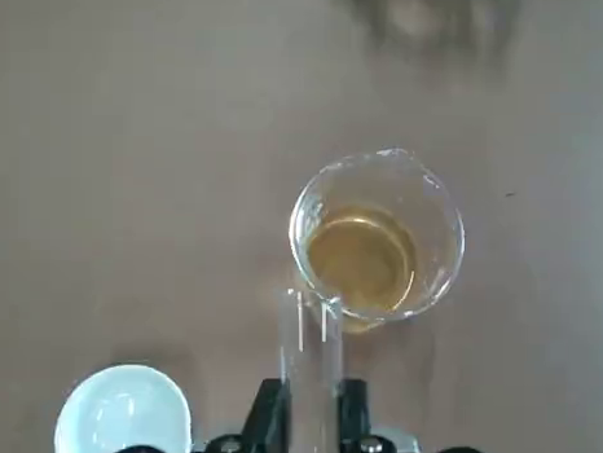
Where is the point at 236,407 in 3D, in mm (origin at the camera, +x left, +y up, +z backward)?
(37, -104, -288)

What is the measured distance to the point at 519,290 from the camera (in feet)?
1.04

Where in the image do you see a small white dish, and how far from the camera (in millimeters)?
(123, 417), 266 millimeters

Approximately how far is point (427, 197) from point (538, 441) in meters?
0.17

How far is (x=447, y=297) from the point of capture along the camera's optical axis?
31.4 cm

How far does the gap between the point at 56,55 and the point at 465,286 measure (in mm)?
312

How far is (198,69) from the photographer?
0.35 metres

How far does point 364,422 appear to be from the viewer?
0.394ft

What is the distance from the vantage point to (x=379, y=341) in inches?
11.94

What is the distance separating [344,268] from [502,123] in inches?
6.46

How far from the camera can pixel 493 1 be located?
386 mm

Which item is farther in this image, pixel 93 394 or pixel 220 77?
pixel 220 77

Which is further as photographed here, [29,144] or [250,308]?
[29,144]

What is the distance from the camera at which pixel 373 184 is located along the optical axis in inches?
10.03

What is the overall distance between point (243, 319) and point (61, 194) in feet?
0.45

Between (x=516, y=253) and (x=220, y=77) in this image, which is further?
(x=220, y=77)

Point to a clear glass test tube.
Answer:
(311, 360)

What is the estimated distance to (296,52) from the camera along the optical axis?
1.189 ft

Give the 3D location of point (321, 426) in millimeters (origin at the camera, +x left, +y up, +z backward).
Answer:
(-8, -82, -202)
